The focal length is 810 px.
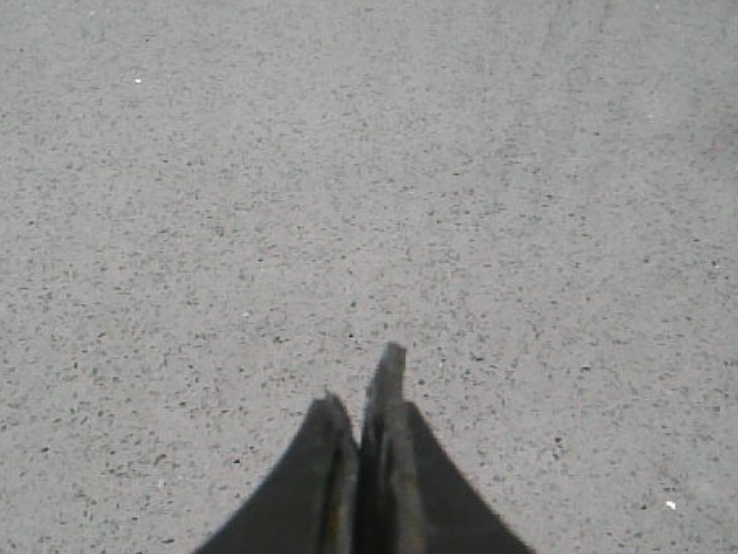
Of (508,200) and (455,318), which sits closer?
(455,318)

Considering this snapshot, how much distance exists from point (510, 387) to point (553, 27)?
1.121 ft

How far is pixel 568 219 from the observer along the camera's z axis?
0.431 m

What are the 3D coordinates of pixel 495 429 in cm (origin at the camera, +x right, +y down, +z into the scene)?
(5.2, 6.2, 33.3)

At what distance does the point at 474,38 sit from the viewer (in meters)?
0.577

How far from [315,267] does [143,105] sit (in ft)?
0.608

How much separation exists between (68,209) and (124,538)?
0.659ft

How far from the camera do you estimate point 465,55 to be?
55.9 centimetres

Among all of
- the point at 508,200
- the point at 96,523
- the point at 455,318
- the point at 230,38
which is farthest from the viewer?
the point at 230,38

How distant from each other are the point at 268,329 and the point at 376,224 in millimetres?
91

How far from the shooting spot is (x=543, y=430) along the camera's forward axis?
33.2cm

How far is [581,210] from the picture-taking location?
0.436 metres

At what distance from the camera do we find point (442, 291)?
39.0cm

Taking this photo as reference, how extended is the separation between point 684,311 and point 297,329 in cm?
18.2

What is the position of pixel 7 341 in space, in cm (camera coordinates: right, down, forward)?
(-16.1, 2.9, 36.4)

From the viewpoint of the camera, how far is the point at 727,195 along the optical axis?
44.8 centimetres

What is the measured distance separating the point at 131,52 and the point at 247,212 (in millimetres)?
196

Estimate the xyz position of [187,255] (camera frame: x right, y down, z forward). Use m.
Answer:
(-0.091, -0.011, 0.406)

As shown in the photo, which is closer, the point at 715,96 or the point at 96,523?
the point at 96,523

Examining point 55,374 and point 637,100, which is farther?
point 637,100

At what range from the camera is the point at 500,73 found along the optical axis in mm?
541

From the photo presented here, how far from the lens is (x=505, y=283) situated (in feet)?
1.293

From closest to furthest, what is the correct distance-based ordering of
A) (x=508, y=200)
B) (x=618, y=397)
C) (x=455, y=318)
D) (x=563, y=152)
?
(x=618, y=397)
(x=455, y=318)
(x=508, y=200)
(x=563, y=152)
